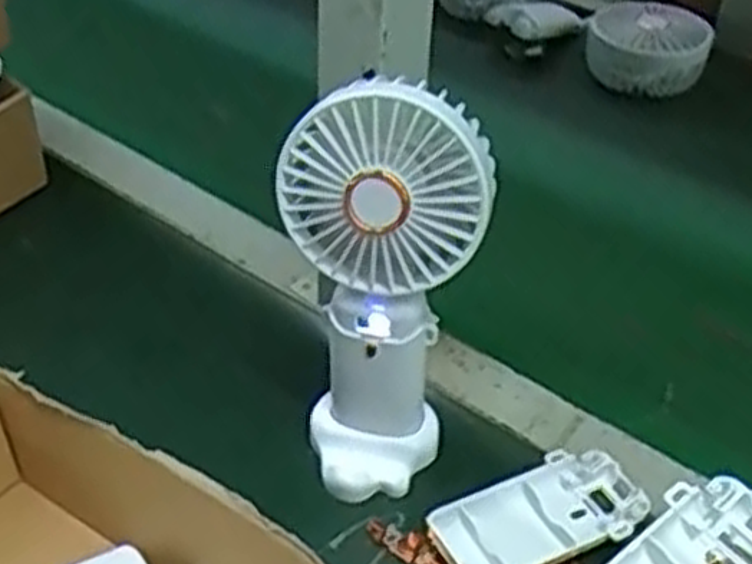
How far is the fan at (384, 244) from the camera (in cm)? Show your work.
Edges: (384, 75), (384, 493)
Real size ≈ 18.5 cm
Size in pixels = 493 − 75 = 418 px
Focal length ≈ 1060 px
Distance from the camera = focal length × real size / size in pixels = 1060 × 18.5 / 418 = 46.9 cm
